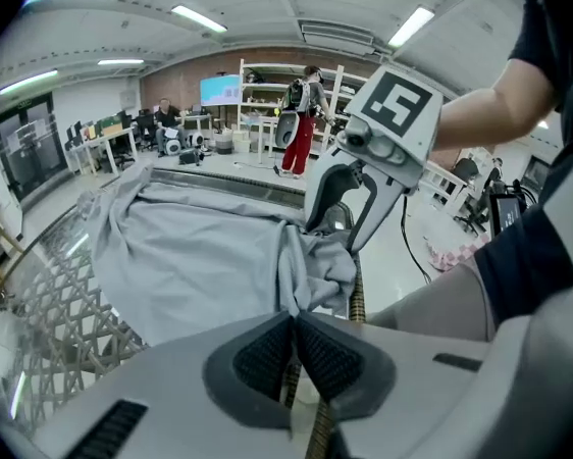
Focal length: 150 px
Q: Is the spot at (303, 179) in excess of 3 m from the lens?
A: no
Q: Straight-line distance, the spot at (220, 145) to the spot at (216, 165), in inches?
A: Around 30.2 in, point to point.
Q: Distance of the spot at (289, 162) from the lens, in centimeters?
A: Around 207.3 cm.
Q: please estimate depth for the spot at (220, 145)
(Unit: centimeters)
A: Around 273.0 cm.
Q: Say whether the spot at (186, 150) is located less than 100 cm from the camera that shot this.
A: no
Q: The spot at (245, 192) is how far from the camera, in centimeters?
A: It's about 29.4 cm away.
